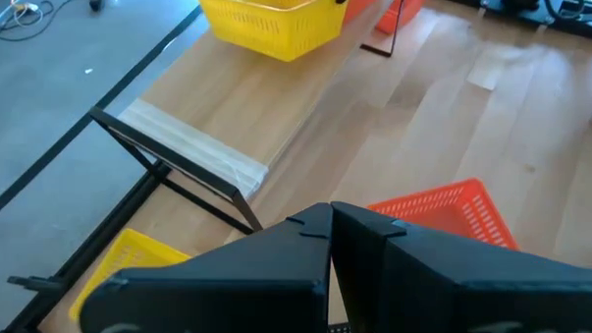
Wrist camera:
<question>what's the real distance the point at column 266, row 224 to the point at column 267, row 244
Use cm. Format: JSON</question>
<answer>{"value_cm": 39.8}</answer>
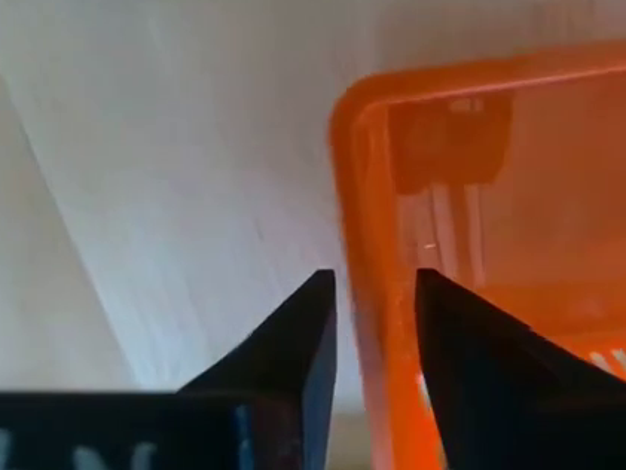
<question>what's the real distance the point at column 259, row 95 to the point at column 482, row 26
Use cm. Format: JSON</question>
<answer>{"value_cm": 6.1}</answer>
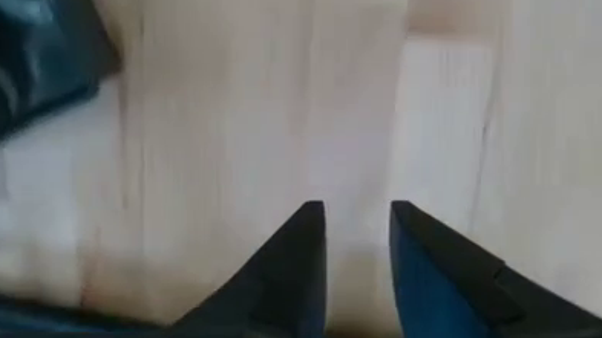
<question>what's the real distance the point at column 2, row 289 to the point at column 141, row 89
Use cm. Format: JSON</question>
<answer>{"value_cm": 17.9}</answer>
